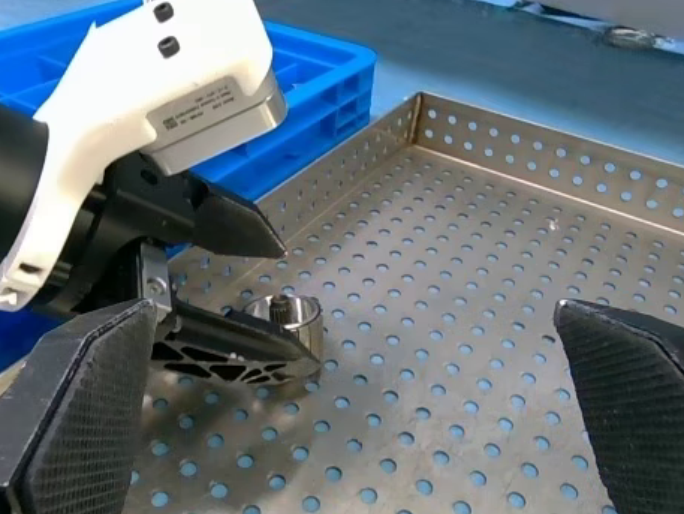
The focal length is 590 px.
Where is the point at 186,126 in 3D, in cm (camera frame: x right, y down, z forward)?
(-4.3, -3.6, 16.1)

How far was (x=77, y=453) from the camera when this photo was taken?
0.213 ft

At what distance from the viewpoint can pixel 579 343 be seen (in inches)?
3.90

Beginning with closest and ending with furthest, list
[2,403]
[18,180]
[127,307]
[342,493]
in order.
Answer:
1. [2,403]
2. [127,307]
3. [18,180]
4. [342,493]

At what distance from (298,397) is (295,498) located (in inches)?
1.75

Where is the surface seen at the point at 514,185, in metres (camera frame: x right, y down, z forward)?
(0.112, -0.047, 0.401)

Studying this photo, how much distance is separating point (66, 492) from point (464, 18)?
708 millimetres

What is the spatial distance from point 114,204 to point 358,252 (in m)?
0.175

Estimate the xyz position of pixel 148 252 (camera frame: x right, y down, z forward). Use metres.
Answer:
(-0.059, -0.001, 0.178)

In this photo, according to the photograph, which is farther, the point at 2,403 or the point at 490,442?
the point at 490,442

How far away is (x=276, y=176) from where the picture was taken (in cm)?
34.3

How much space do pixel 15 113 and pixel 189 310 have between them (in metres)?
0.078

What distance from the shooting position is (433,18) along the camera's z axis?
0.678m

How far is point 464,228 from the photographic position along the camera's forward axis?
0.354m

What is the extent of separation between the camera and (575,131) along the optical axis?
47.1 cm

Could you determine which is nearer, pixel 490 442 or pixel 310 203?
pixel 490 442

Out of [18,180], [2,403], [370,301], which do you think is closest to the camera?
[2,403]

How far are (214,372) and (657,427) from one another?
15.8 centimetres

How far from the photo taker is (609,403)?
0.090m

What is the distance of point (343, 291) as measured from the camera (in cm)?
29.8

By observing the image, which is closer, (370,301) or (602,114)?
(370,301)

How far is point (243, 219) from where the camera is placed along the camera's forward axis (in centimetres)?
24.6

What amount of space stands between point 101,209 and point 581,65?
54.4 centimetres
